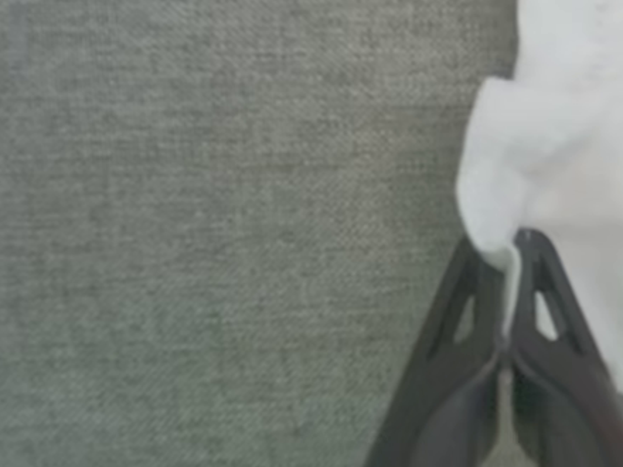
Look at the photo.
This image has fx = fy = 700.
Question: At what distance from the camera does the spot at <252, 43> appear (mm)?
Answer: 113 millimetres, roughly.

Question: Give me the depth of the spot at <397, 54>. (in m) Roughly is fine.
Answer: 0.11 metres or so.

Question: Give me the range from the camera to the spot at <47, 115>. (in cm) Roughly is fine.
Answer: Looks like 11 centimetres.

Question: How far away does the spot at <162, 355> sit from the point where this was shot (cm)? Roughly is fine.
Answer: 12 centimetres or so.

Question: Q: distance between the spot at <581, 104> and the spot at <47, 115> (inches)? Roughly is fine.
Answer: Just about 3 inches.

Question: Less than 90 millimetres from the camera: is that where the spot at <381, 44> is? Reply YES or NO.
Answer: NO

